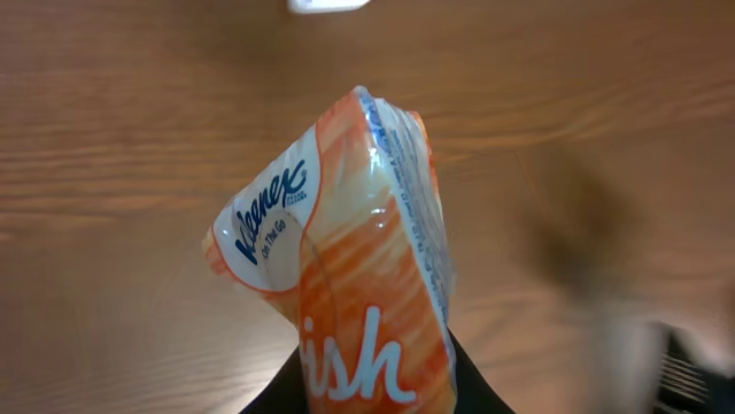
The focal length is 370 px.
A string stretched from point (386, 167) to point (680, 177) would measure 70 centimeters.
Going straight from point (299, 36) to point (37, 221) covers 31 centimeters.
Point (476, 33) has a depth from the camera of 48 centimeters.
